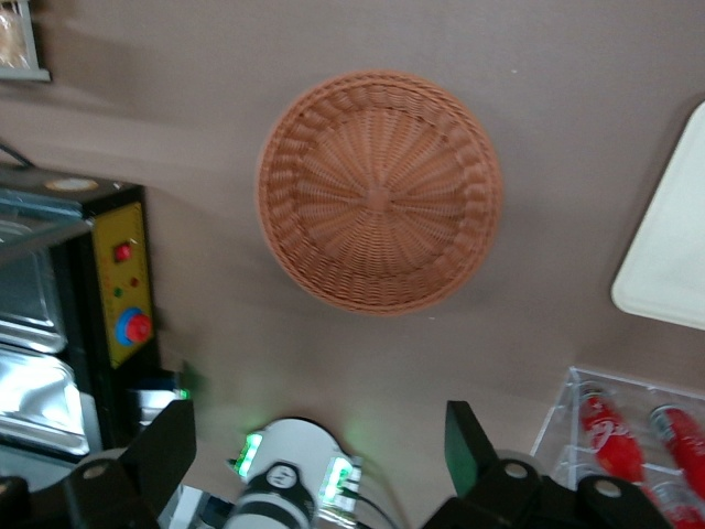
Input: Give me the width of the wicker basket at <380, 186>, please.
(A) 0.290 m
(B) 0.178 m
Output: (A) 0.290 m
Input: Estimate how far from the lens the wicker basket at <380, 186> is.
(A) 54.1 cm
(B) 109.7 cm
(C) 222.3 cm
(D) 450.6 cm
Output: (A) 54.1 cm
